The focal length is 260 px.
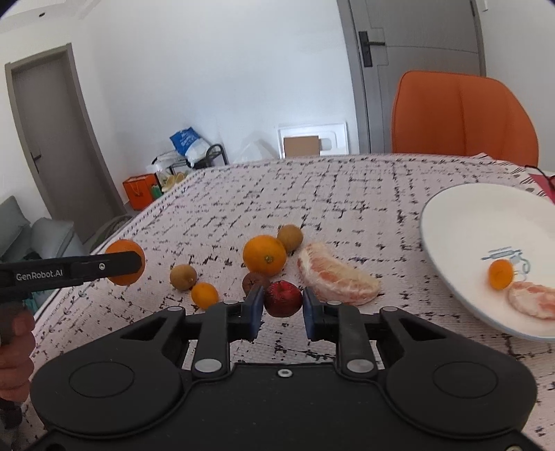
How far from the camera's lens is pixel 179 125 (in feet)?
6.273

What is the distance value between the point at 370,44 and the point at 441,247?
1.542 metres

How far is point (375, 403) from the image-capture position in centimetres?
4.4

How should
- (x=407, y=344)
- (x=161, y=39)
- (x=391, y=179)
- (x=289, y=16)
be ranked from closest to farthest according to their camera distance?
(x=407, y=344) < (x=391, y=179) < (x=289, y=16) < (x=161, y=39)

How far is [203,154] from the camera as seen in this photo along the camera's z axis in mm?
1838

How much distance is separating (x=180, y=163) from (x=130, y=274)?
194.3 centimetres

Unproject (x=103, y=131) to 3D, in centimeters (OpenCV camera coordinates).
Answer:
(-188.2, -100.9, 206.1)

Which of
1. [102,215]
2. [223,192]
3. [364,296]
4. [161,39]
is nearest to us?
[364,296]

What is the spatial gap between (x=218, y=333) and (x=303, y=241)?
205 millimetres

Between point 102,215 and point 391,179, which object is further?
point 102,215

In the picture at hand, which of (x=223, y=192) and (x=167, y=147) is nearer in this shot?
(x=223, y=192)

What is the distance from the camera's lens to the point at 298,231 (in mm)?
263

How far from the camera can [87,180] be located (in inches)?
81.04

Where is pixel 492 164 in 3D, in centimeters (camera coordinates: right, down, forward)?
(36.8, -11.4, 34.0)

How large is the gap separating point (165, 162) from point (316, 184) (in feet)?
6.211

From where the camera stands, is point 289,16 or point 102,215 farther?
point 102,215

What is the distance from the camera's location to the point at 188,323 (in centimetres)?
8.6

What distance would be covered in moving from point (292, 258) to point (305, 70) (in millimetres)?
1565

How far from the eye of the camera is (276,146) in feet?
5.884

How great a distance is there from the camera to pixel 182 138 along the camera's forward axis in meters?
1.767

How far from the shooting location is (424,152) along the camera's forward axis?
1.885ft

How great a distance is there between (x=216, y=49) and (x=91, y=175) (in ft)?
5.940

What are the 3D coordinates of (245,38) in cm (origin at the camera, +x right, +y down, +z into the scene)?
(-26.8, -127.5, 137.9)
